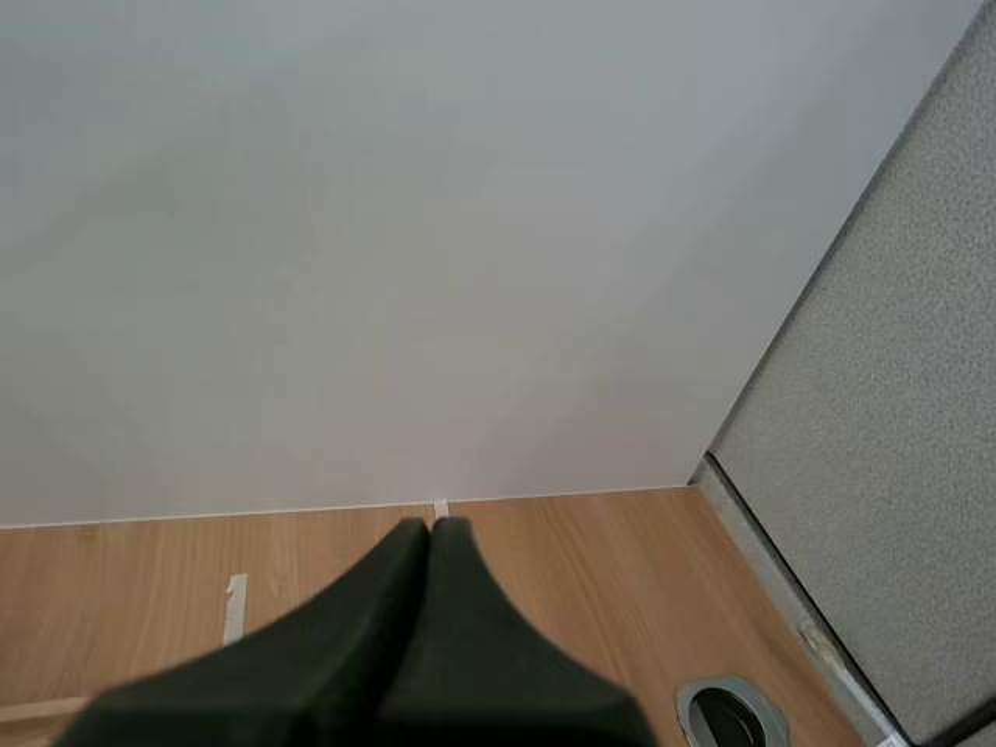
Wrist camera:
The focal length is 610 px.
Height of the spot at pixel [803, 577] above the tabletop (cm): 5
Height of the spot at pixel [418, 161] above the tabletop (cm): 31
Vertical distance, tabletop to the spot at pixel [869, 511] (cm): 14
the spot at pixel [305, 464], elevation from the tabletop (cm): 6
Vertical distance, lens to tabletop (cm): 42
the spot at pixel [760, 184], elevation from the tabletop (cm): 32
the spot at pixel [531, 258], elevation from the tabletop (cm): 25
